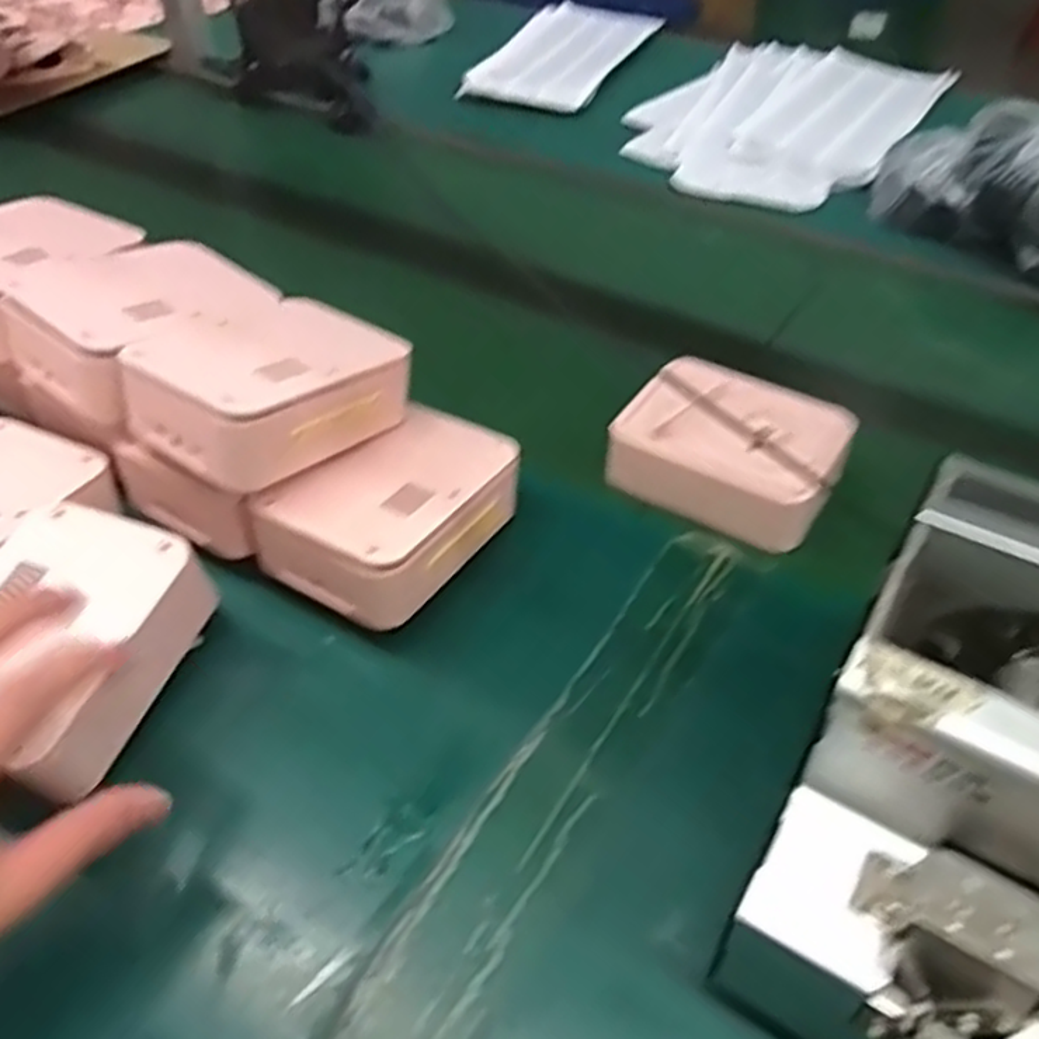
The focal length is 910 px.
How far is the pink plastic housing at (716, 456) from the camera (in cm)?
56.1
